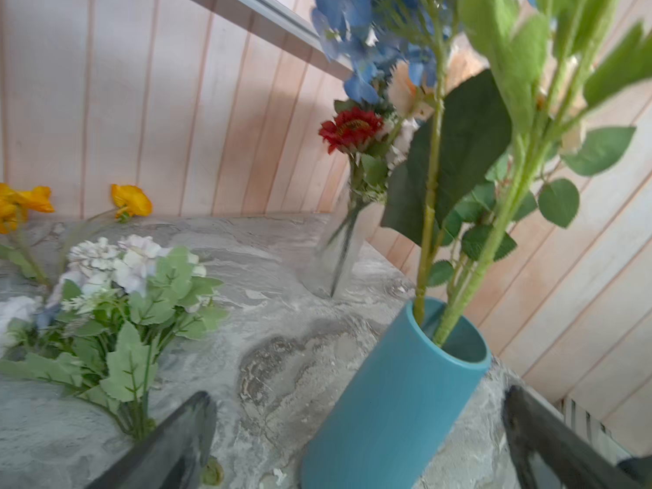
Prompt: Treating the picture as a map oriented with south at the top, which is further south: the teal vase @ [372, 448] or the thicker pale-green stem @ [428, 251]?
[A] the teal vase
[B] the thicker pale-green stem
Response: [B] the thicker pale-green stem

Prompt: If the thicker pale-green stem @ [428, 251] were picked up and set down right beside the red bloom @ [355, 126], would it have moved mostly toward the camera or away from the camera?
[A] toward the camera
[B] away from the camera
Response: [B] away from the camera

Prompt: Should a stitched panorama frame go on the left or right edge to reveal more space on the side of the gripper opposite the thicker pale-green stem @ [428, 251]?
[A] right
[B] left
Response: [B] left

Prompt: In the camera image, which side of the thicker pale-green stem @ [428, 251], right or left, is the one farther from the gripper?
[A] left
[B] right
Response: [B] right

